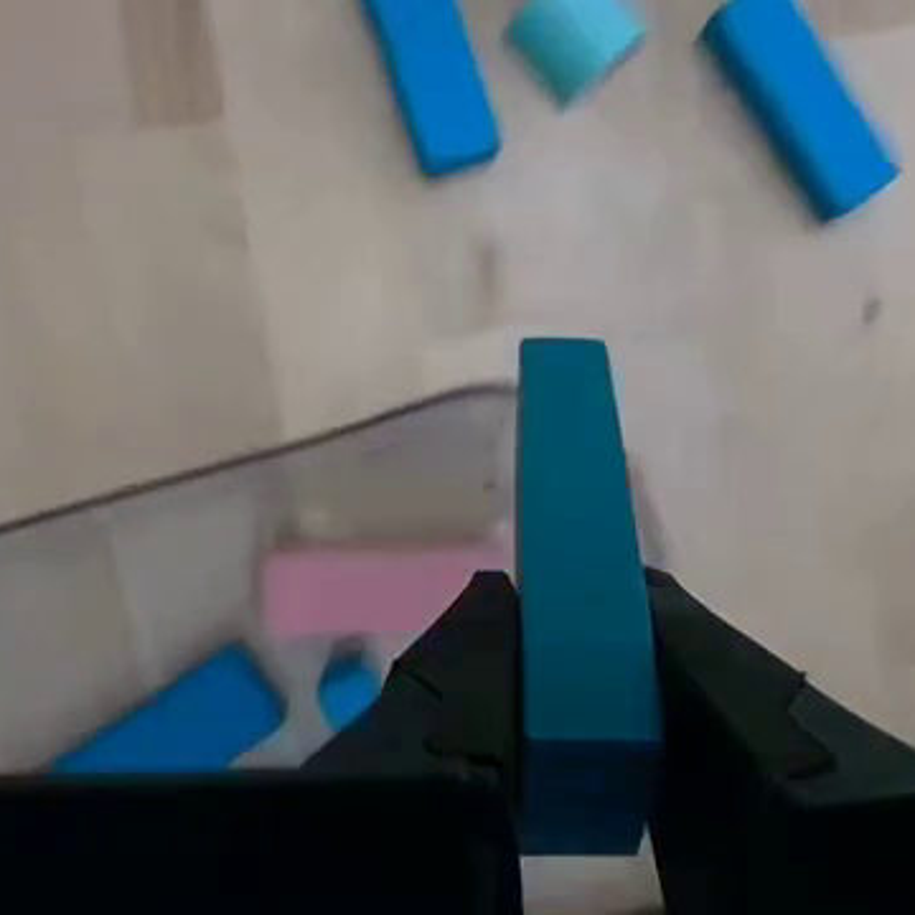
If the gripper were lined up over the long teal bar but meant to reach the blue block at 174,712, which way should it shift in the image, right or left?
left

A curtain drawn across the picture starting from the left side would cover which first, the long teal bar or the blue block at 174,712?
the blue block

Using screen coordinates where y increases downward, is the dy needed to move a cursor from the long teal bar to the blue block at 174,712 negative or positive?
positive

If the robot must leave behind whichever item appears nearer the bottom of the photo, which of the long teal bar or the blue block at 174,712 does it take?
the long teal bar

